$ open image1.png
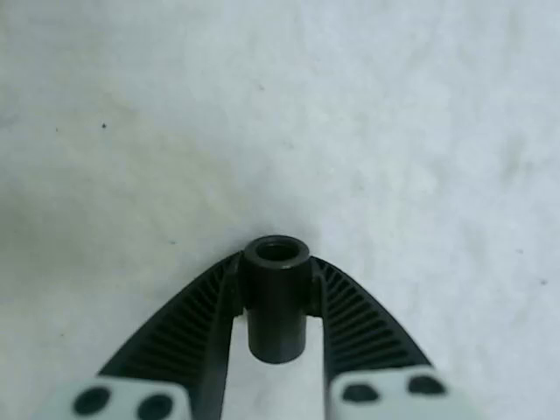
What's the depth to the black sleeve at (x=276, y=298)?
116 mm.
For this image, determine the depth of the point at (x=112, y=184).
124 mm.
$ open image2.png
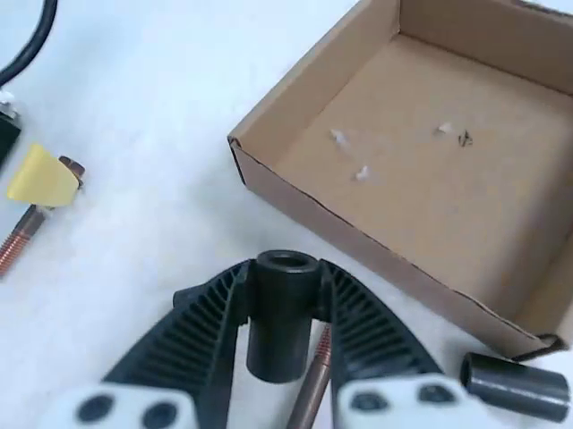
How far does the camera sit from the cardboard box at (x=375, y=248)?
164 mm.
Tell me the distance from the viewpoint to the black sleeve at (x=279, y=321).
118 mm.
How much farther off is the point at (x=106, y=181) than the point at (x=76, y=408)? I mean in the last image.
164 mm.
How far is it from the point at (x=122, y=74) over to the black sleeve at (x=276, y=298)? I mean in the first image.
79 mm.
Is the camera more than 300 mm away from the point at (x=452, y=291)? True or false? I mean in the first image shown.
False.
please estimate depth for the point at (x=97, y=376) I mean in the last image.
182 mm.
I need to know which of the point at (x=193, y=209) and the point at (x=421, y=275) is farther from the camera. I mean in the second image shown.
The point at (x=193, y=209).
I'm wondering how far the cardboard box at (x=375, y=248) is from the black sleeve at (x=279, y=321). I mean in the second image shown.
61 mm.
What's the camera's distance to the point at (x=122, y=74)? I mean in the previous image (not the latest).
115 mm.
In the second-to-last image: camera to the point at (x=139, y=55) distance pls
114 mm.
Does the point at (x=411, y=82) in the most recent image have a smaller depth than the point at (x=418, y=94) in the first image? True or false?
False.
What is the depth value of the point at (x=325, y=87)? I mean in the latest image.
222 mm.
